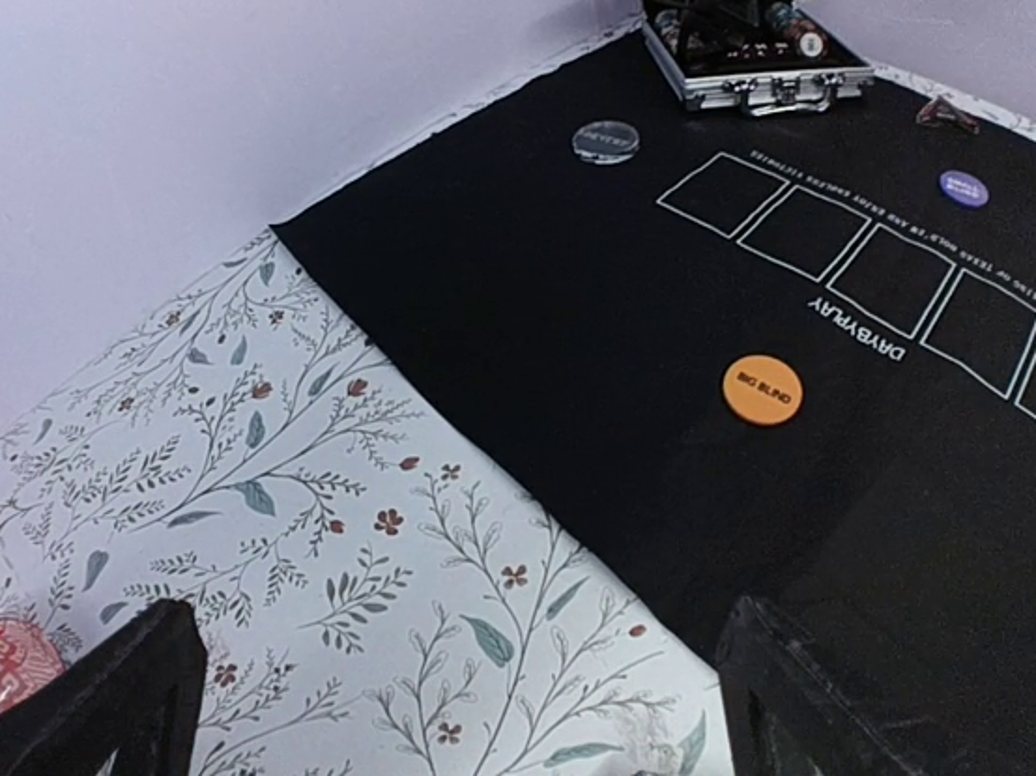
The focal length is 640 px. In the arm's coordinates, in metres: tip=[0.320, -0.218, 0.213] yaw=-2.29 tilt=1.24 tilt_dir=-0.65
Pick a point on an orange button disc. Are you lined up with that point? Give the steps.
Orange button disc: pixel (762, 389)
Spot straight below the gripper: (549, 758)
Error right in the picture: about 0.141 m
Error up in the picture: about 0.186 m
Picture right, in the arm's axes = (cos(yaw), sin(yaw)) = (cos(-2.29), sin(-2.29)) = (-0.659, -0.752)
Picture up, in the arm's axes = (-sin(yaw), cos(yaw)) = (0.752, -0.659)
Move = error right * picture right + error up * picture up = 0.141 * (-0.659, -0.752) + 0.186 * (0.752, -0.659) = (0.047, -0.229) m
Target = tip + move = (0.320, -0.218) + (0.047, -0.229) = (0.367, -0.447) m
Distance to move = sqrt(0.047^2 + (-0.229)^2) = 0.234 m
Lined up (within 0.02 m)? 0.234 >= 0.02, so no
